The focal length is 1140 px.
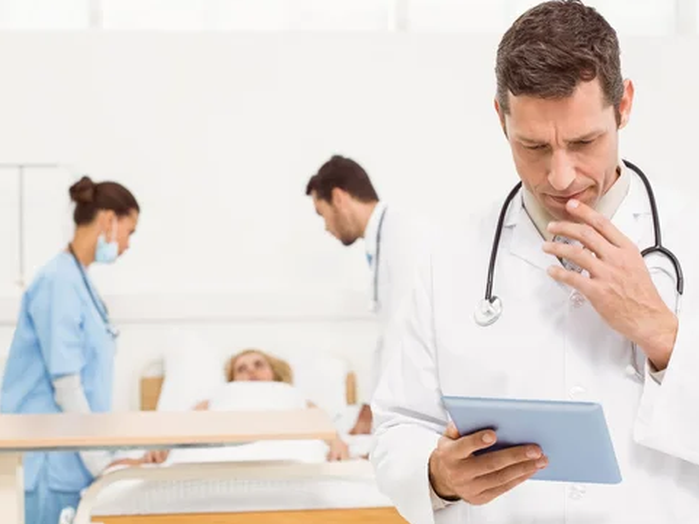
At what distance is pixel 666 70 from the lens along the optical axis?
3.99 metres

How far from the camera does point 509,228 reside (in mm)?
1407

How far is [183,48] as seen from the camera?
386 cm

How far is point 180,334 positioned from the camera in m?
3.81

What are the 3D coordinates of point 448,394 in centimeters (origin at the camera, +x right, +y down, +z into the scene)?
(12, 16, 134)

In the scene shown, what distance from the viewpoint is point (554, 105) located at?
1243 mm

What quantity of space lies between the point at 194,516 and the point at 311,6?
1973mm

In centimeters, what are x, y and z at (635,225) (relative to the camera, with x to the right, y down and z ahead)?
(34, -4, 133)

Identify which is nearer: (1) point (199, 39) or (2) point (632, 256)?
(2) point (632, 256)

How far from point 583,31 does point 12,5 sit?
3088mm

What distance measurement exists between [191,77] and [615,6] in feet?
5.01

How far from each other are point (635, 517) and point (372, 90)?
2.82m

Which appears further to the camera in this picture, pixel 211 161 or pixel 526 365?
pixel 211 161

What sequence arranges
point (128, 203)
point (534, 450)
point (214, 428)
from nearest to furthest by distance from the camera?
1. point (534, 450)
2. point (214, 428)
3. point (128, 203)

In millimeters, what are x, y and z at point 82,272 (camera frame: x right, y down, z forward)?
(-819, 31, 3490)

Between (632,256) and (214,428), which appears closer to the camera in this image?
(632,256)

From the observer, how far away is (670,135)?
13.1 feet

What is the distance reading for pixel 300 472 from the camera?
2.67m

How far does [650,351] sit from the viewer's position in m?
1.19

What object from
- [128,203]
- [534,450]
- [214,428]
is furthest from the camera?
[128,203]

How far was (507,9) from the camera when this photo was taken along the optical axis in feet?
13.3

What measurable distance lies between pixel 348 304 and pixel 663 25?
1535 mm

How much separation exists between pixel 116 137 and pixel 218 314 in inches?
27.0
